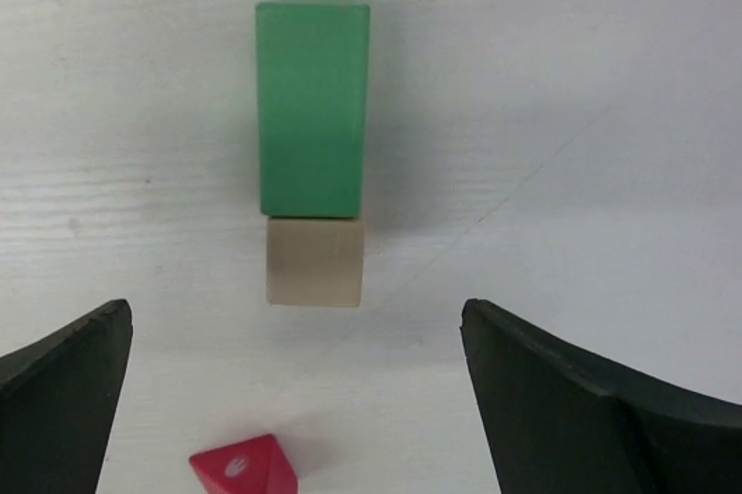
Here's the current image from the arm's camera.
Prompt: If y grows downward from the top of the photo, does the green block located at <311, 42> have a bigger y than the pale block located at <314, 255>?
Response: no

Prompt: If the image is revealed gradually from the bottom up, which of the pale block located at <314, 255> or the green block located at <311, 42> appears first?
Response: the pale block

